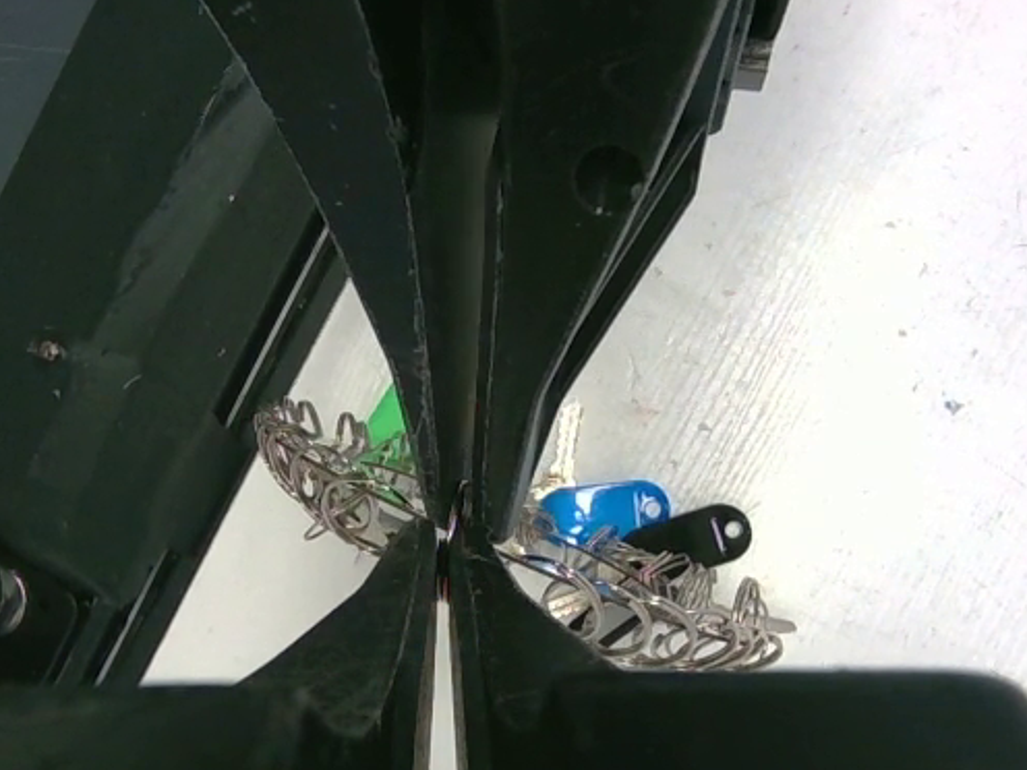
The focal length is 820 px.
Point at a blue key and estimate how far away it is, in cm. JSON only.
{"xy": [628, 506], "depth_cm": 29.4}
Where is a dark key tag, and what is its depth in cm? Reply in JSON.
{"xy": [715, 537], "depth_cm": 28.7}
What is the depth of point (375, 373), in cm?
32.3
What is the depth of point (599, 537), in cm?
29.1
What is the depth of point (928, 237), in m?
0.291
